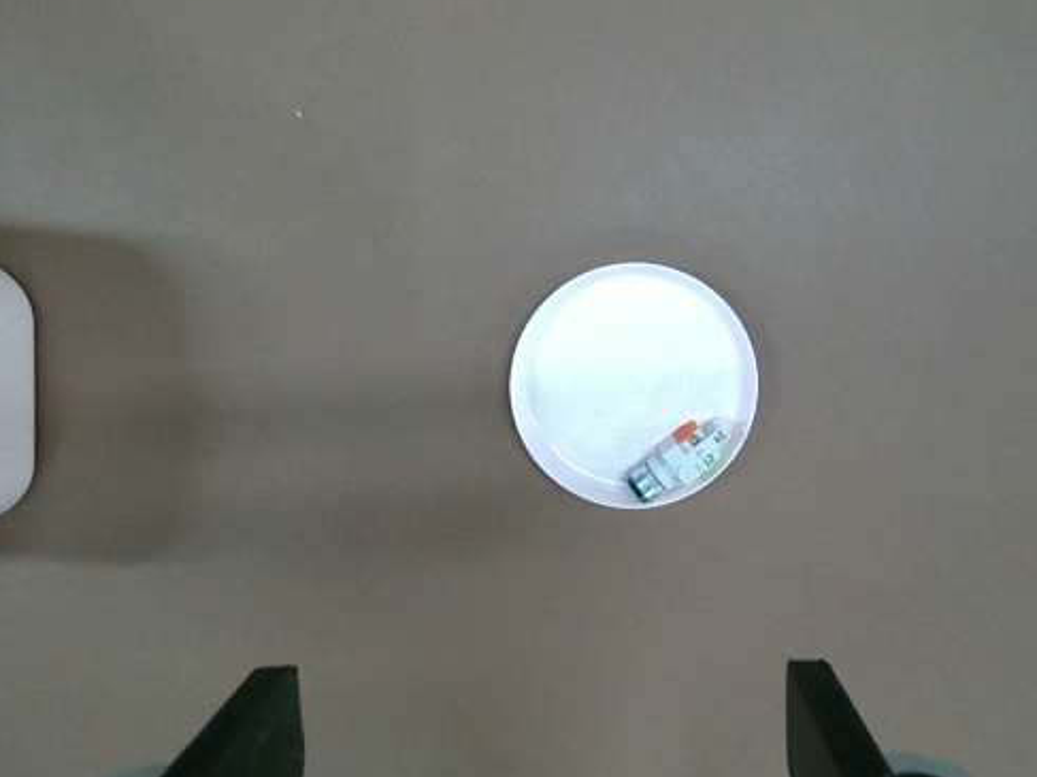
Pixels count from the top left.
the white plate width estimate ... 0.185 m
